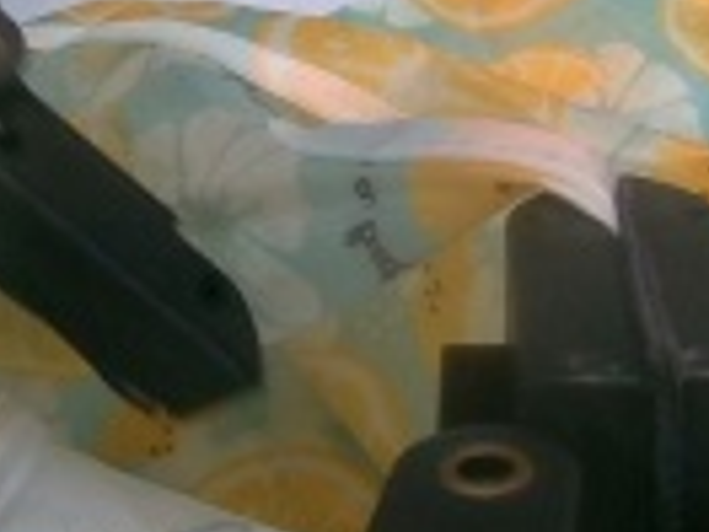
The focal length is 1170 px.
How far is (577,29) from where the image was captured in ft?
0.88

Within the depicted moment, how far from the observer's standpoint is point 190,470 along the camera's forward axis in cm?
21.1

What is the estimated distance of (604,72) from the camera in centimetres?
26.3

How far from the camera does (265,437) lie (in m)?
0.21

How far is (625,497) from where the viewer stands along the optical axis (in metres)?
0.08

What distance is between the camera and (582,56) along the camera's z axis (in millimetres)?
266

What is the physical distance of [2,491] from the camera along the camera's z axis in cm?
19.1
